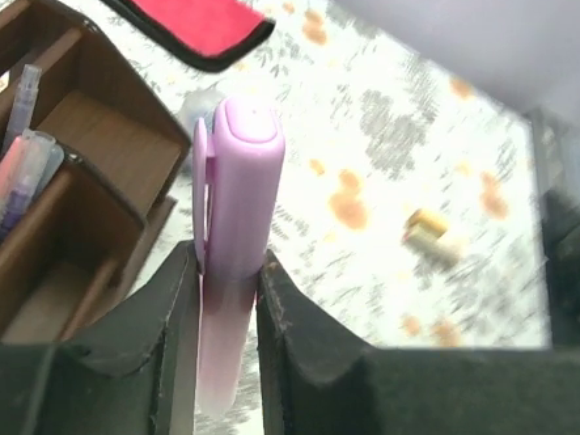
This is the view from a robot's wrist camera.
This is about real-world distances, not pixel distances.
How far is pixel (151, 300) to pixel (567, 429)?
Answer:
Approx. 7.8 centimetres.
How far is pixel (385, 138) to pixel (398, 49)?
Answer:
Approx. 21.3 centimetres.
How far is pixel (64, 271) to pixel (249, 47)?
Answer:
Approx. 35.5 centimetres.
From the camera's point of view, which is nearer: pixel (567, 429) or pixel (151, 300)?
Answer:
Pixel (567, 429).
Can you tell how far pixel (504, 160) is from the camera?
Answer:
Approx. 70.6 centimetres.
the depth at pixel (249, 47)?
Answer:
Approx. 57.3 centimetres.
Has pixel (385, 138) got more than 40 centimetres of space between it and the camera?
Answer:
Yes.
